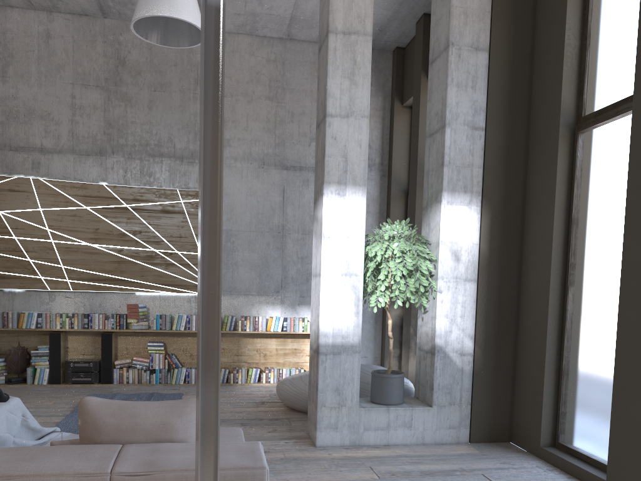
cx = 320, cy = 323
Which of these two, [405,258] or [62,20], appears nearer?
[405,258]

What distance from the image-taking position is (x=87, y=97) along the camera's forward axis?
7683 mm

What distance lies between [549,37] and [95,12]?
19.5 feet

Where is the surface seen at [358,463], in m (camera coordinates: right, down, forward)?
(0.33, 1.21, 4.75)

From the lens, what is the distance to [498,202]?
5.32 metres

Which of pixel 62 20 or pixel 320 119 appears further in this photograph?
pixel 62 20

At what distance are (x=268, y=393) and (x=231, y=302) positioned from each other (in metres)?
1.58

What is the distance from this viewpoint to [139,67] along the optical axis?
25.5 feet

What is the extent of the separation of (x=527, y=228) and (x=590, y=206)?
0.68 m

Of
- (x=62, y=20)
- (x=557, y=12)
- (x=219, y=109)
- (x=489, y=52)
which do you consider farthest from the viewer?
(x=62, y=20)

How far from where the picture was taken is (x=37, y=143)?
7.61 m

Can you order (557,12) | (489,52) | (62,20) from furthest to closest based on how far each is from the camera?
(62,20)
(489,52)
(557,12)

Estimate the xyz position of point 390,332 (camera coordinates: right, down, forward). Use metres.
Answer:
(0.69, 0.10, 5.43)

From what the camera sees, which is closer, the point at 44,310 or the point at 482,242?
the point at 482,242

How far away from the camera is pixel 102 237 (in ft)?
25.5

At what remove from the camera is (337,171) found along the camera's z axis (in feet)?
16.4

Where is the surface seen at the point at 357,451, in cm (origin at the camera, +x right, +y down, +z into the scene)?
(34, 119, 509)

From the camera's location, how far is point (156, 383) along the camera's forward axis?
7.88m

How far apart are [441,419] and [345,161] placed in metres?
2.64

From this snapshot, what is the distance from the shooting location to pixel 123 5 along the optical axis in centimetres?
727

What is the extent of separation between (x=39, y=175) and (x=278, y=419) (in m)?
4.88

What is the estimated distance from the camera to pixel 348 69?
495 cm

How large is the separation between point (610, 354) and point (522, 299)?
3.61ft
